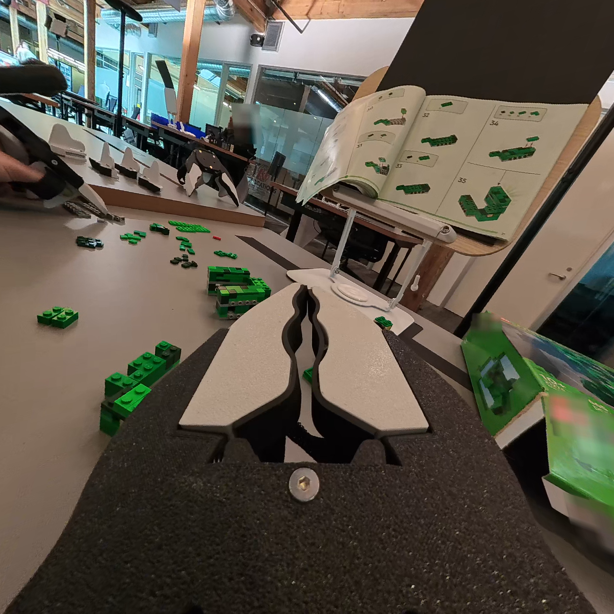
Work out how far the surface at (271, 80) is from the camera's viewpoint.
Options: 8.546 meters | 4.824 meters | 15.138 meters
4.824 meters
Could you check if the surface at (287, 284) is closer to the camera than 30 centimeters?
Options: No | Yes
No
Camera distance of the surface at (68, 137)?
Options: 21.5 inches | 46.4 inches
21.5 inches
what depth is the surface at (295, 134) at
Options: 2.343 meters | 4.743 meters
4.743 meters
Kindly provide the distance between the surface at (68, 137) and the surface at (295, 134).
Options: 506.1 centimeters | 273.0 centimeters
506.1 centimeters
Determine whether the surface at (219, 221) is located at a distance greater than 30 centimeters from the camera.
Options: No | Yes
Yes
